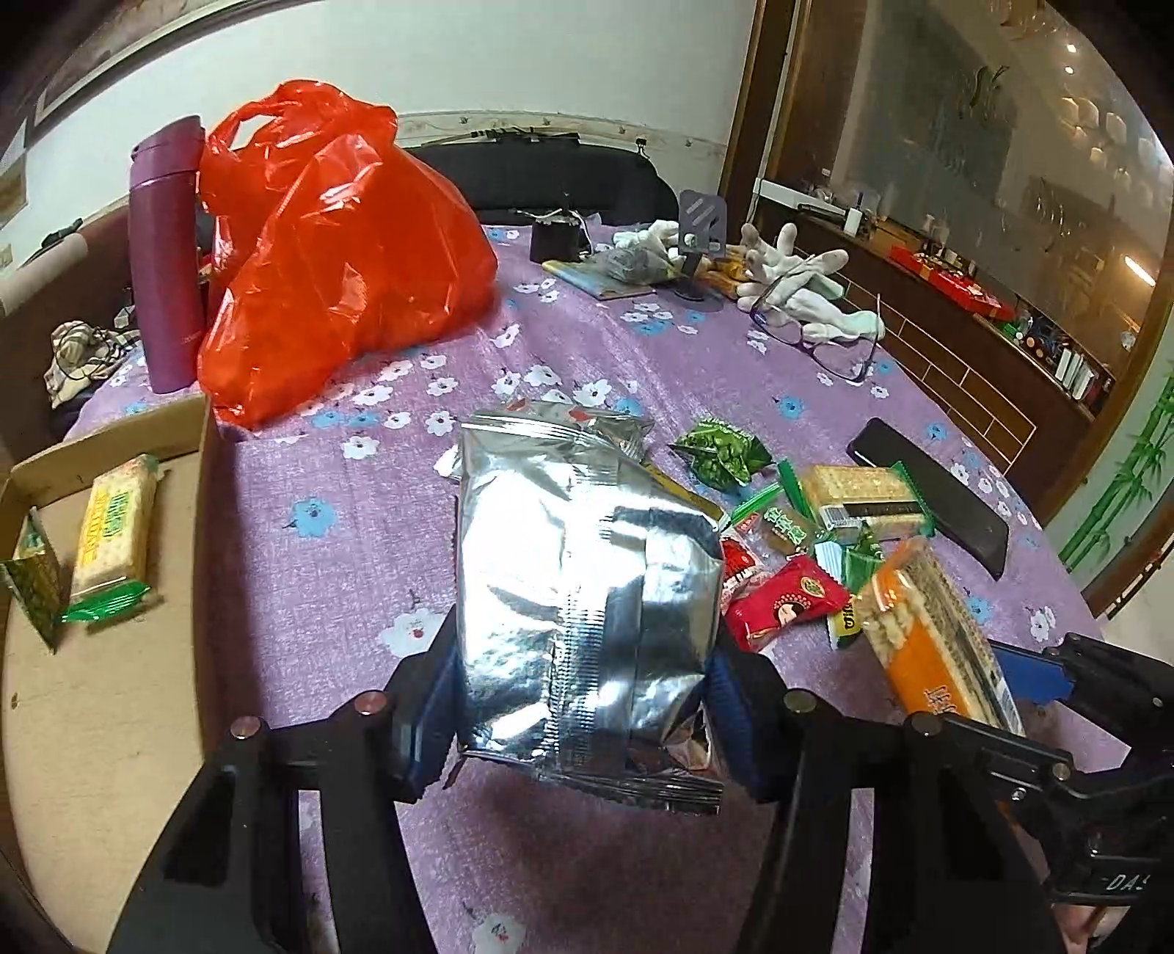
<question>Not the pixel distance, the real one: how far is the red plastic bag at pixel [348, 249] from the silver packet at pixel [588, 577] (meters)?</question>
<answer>0.267</answer>
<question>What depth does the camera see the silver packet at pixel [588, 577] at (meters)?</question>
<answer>0.093</answer>
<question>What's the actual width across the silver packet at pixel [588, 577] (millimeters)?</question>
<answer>58</answer>
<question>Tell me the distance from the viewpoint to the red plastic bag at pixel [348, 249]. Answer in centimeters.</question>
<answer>22.8</answer>
